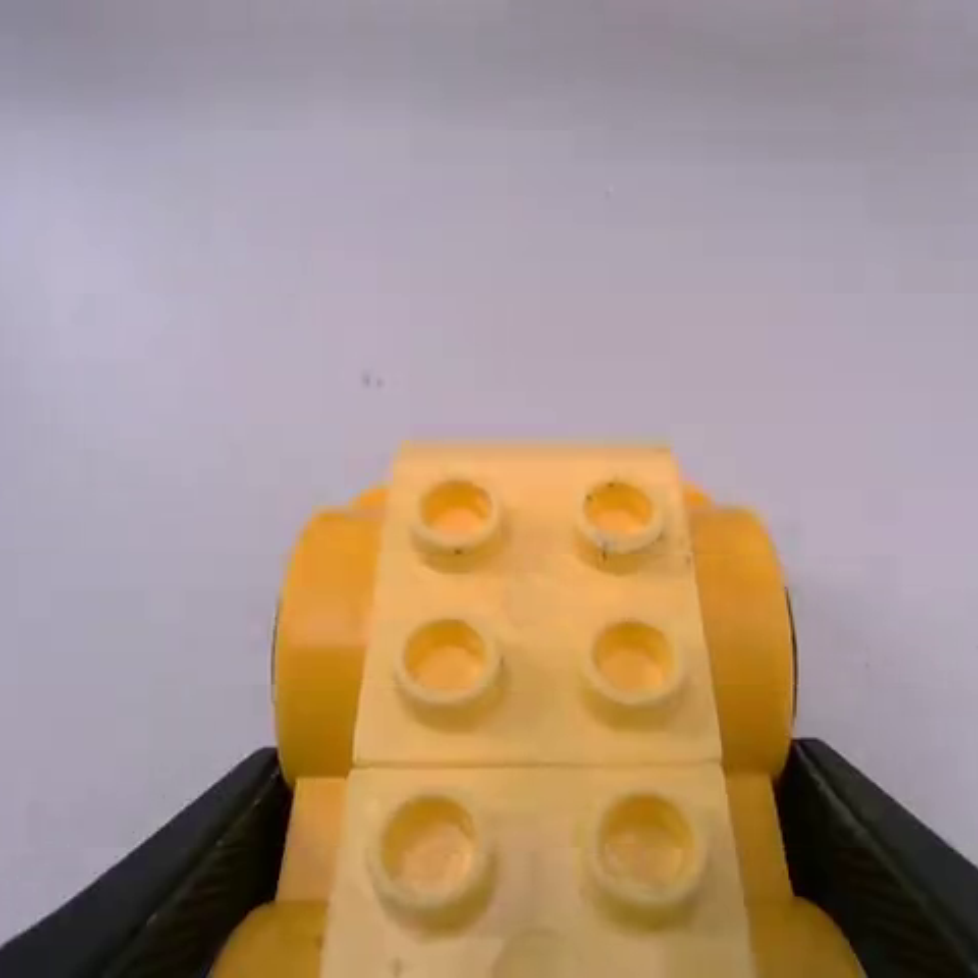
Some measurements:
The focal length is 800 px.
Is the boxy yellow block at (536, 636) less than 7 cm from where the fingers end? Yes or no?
yes
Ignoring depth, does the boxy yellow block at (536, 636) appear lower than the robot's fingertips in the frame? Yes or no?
no
